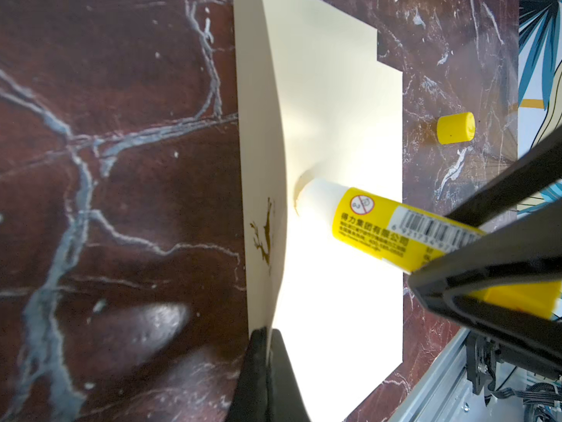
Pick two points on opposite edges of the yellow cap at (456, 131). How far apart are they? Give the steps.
True size ≈ 2.5 cm
Edge pixels: (454, 114), (458, 142)
Size in the image = √((458 − 454)² + (142 − 114)²) = 28 px
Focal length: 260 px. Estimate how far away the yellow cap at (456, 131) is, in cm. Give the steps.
Distance = focal length × true size ÷ size in the image = 260 × 2.5 ÷ 28 = 23.2 cm
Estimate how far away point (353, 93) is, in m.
0.17
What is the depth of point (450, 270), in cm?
8.0
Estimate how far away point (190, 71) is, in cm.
10.0
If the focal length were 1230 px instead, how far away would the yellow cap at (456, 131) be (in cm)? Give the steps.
Distance = focal length × true size ÷ size in the image = 1230 × 2.5 ÷ 28 = 109.8 cm
